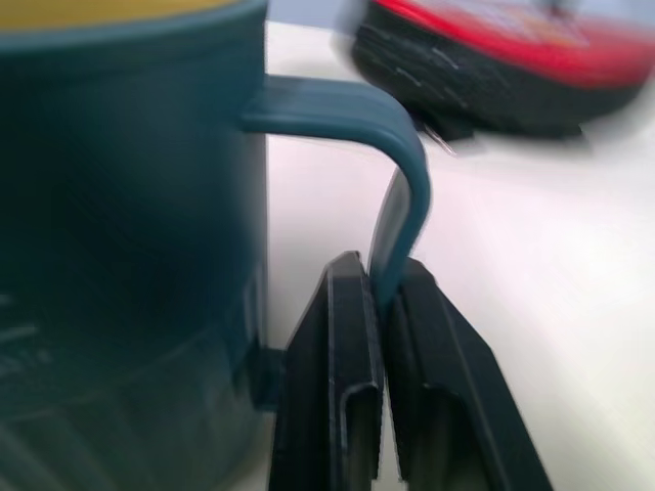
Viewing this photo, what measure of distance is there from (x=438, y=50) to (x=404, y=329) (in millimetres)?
261

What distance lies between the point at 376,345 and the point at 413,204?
0.023m

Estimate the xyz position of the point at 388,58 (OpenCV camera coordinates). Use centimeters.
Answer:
(4.7, -13.1, 28.3)

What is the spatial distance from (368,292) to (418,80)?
25.2 cm

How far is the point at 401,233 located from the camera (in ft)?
0.220

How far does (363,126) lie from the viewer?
6.0 cm

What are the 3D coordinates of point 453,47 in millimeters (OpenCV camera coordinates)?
(88, -132, 268)

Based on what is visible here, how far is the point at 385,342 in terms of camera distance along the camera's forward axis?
7.0 centimetres

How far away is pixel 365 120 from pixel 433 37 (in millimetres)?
250

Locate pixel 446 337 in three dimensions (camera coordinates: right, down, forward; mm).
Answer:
(20, 14, 63)

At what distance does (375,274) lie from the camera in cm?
7.5

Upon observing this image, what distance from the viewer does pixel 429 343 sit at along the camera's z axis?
6.2cm

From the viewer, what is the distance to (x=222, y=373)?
0.261 feet

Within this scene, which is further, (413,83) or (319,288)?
(413,83)

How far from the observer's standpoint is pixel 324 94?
0.216 feet

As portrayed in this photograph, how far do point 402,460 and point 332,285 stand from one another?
31 mm

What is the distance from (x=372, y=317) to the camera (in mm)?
67

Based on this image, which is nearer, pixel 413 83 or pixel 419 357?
pixel 419 357

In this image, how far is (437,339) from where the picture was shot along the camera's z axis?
63 millimetres
